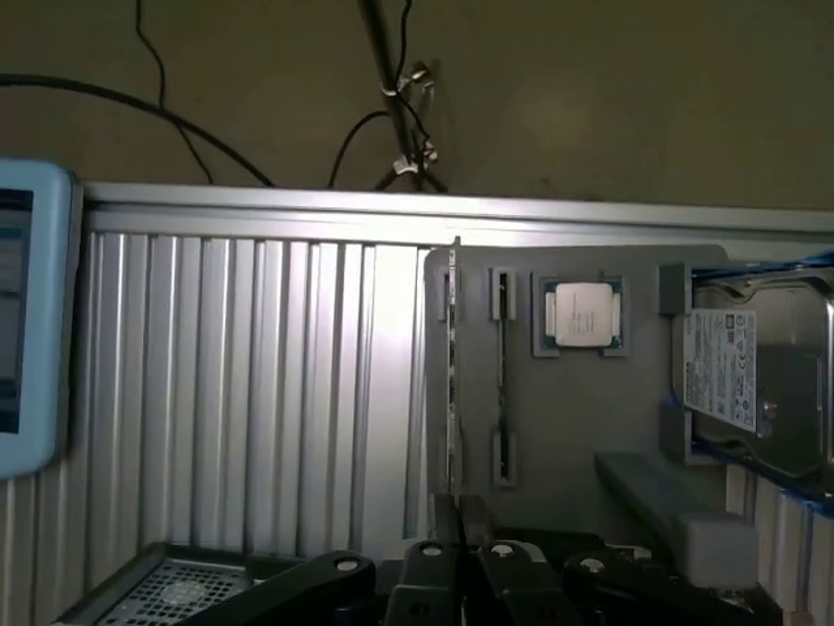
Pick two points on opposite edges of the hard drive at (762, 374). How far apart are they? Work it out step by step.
True size ≈ 9.8 cm
Endpoints: (762, 273), (762, 474)
Apparent size = 474 − 273 = 201 px
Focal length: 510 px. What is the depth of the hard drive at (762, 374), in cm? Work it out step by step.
Depth = focal length × true size ÷ apparent size = 510 × 9.8 ÷ 201 = 24.9 cm
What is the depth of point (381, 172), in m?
1.19
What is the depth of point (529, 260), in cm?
35.4
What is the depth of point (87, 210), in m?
0.38
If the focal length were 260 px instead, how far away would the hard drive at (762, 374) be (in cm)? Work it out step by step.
Depth = focal length × true size ÷ apparent size = 260 × 9.8 ÷ 201 = 12.7 cm
